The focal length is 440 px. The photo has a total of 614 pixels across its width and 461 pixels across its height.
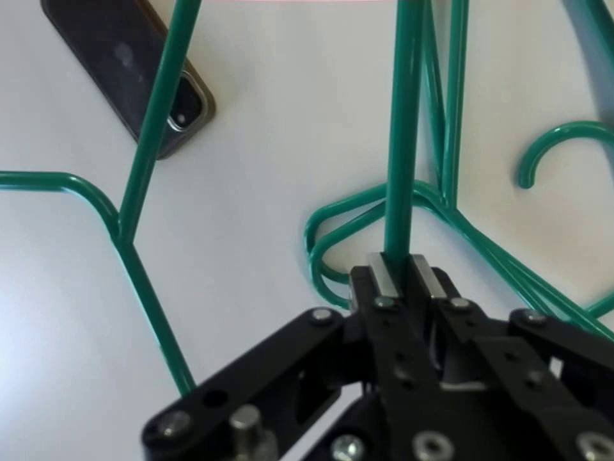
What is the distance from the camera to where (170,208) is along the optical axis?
0.37 m

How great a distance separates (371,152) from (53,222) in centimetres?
32.3

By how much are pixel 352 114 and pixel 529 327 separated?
0.21 metres

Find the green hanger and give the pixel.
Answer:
(404,128)

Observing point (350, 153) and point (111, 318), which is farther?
point (111, 318)

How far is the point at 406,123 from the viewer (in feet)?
0.52

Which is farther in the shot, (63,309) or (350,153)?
(63,309)

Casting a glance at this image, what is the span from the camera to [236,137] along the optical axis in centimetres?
32.8

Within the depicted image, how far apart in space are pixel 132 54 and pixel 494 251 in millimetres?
288

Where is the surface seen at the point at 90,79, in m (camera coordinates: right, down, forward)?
(-0.176, -0.123, 0.357)

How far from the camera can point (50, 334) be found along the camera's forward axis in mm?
490

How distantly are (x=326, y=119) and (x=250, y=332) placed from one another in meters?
0.20

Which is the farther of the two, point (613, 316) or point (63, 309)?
point (63, 309)

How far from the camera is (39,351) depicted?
1.666ft

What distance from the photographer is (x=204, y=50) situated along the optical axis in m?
0.31

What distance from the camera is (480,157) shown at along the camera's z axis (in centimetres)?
27.2

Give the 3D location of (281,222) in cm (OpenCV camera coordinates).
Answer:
(-1.9, -0.6, 33.8)

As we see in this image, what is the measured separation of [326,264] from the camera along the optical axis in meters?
0.33
